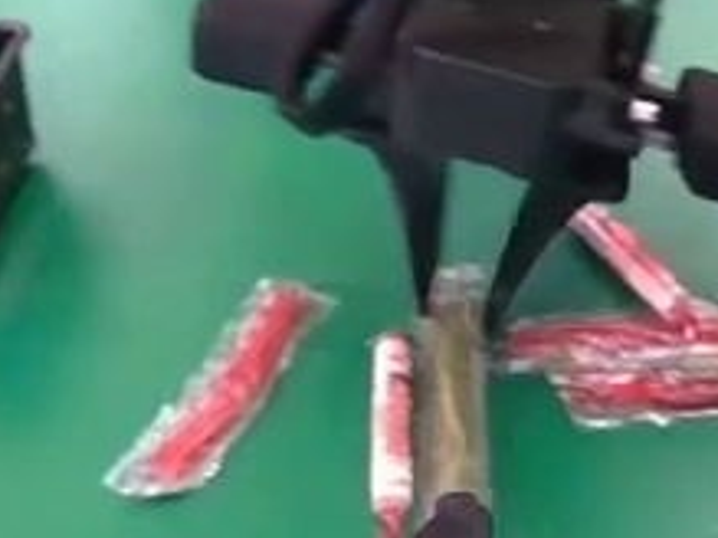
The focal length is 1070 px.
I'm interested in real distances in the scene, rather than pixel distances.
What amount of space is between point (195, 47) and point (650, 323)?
173 mm

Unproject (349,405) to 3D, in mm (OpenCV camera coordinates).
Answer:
(-2, 46, 358)

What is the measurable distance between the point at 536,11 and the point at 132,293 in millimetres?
195

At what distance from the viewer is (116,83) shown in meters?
0.50

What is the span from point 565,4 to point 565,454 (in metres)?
0.14

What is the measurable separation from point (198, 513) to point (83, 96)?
0.23 m

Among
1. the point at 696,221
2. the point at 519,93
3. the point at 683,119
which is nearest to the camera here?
the point at 519,93

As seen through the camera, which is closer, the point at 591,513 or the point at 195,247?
the point at 591,513

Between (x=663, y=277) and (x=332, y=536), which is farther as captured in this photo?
(x=663, y=277)

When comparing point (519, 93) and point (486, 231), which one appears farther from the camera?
point (486, 231)

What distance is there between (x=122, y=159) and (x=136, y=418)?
136mm

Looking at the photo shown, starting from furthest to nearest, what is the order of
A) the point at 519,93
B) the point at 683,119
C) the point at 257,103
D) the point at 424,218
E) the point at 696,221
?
1. the point at 257,103
2. the point at 696,221
3. the point at 424,218
4. the point at 683,119
5. the point at 519,93

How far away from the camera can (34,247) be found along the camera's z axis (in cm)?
43.3

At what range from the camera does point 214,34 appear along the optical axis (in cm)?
33.6

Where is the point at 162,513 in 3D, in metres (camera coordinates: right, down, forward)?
(-0.060, 0.077, 0.340)

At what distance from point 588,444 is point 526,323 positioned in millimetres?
55

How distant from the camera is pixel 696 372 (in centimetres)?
34.0

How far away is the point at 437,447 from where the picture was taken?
0.34 m

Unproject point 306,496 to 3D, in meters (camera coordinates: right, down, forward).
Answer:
(-0.016, 0.072, 0.336)

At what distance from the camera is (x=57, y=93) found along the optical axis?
19.65 inches

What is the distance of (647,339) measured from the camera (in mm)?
356

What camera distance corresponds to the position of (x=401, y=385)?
350 millimetres

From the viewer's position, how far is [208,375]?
0.37 m
